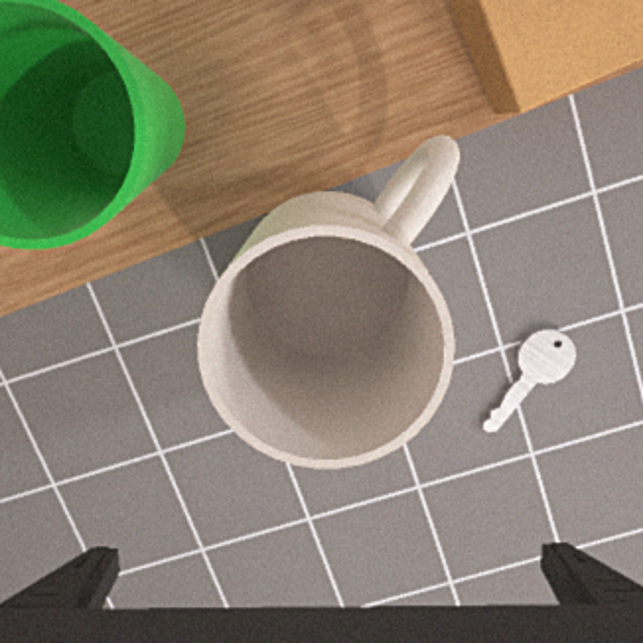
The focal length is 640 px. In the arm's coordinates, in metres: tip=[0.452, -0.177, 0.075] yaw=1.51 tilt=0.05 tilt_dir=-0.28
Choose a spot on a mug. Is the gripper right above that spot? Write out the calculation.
Mug: pixel (334, 322)
Spot straight below the gripper: (330, 324)
Offset right in the image ≈ 0.002 m
Offset up in the image ≈ 0.001 m
Image right, in the arm's axes = (cos(yaw), sin(yaw)) = (cos(1.51), sin(1.51)) = (0.061, 0.998)
Image up, in the arm's axes = (-sin(yaw), cos(yaw)) = (-0.998, 0.061)
Move = offset right * image right + offset up * image up = 0.002 * (0.061, 0.998) + 0.001 * (-0.998, 0.061) = (-0.001, 0.002) m
New position = tip + move = (0.452, -0.177) + (-0.001, 0.002) = (0.451, -0.175) m
Length of the move = sqrt((-0.001)^2 + 0.002^2) = 0.002 m
Lined up (within 0.02 m)? 0.002 < 0.02, so yes
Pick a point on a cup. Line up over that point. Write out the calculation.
Cup: pixel (30, 119)
Spot straight below the gripper: (330, 324)
Offset right in the image ≈ -0.111 m
Offset up in the image ≈ 0.090 m
Image right, in the arm's axes = (cos(yaw), sin(yaw)) = (cos(1.51), sin(1.51)) = (0.061, 0.998)
Image up, in the arm's axes = (-sin(yaw), cos(yaw)) = (-0.998, 0.061)
Move = offset right * image right + offset up * image up = -0.111 * (0.061, 0.998) + 0.090 * (-0.998, 0.061) = (-0.097, -0.105) m
New position = tip + move = (0.452, -0.177) + (-0.097, -0.105) = (0.355, -0.282) m
Length of the move = sqrt((-0.097)^2 + (-0.105)^2) = 0.143 m
Lined up before moving (within 0.02 m)? 0.143 >= 0.02, so no
